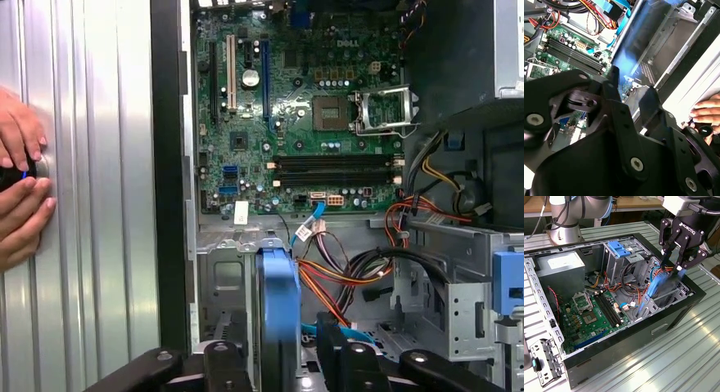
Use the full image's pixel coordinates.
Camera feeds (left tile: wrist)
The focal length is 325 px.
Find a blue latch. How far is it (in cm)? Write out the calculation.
Location: (507, 282)
Opposite edges: (508, 251), (508, 314)
Apparent size = 314 - 251 = 63 px
Actual size ~ 4.8 cm
Distance = focal length * actual size / apparent size = 325 * 4.8 / 63 = 24.8 cm
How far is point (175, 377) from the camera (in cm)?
9.9
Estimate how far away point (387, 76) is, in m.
0.385
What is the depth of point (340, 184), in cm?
38.4
